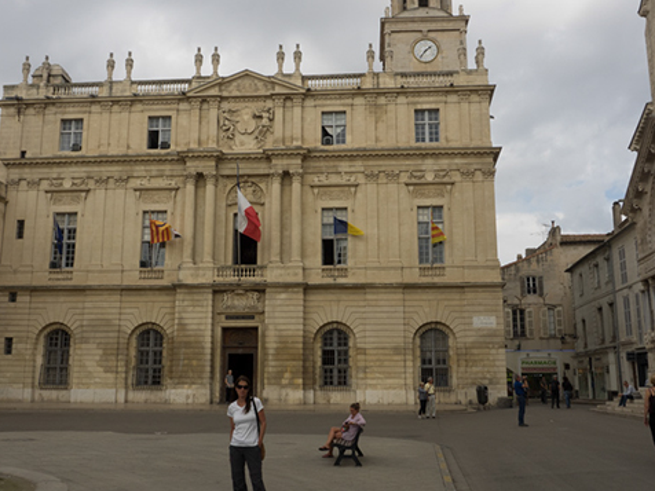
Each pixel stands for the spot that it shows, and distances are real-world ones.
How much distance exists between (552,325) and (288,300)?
94.5 feet

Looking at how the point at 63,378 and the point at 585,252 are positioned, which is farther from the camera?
the point at 585,252

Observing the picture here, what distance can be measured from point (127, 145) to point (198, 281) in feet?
28.0

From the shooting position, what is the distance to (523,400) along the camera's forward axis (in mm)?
22383

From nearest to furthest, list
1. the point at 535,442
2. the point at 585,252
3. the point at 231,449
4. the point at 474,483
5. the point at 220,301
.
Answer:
the point at 231,449 < the point at 474,483 < the point at 535,442 < the point at 220,301 < the point at 585,252

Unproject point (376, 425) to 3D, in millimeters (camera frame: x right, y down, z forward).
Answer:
(1665, 6160, 23460)

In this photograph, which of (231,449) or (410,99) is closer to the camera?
(231,449)

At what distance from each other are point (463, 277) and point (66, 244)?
2014cm

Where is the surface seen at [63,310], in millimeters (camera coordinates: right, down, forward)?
(-13191, 3232, 33932)

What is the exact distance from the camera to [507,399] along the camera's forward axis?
1252 inches

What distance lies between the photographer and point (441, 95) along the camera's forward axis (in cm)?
3523

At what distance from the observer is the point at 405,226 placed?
33931 mm

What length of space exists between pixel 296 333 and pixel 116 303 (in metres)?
9.18

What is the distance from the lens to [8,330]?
3385 centimetres

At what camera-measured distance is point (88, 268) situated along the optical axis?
34.3 meters

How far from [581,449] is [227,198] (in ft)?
76.8

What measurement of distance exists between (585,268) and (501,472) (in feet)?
130

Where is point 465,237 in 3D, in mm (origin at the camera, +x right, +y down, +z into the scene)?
(6748, -410, 33532)

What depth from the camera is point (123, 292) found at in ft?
111

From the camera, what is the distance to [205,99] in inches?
1396

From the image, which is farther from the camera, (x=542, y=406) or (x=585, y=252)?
(x=585, y=252)

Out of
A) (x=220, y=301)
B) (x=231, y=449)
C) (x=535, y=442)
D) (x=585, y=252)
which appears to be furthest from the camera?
(x=585, y=252)

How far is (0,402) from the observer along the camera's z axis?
32881 mm
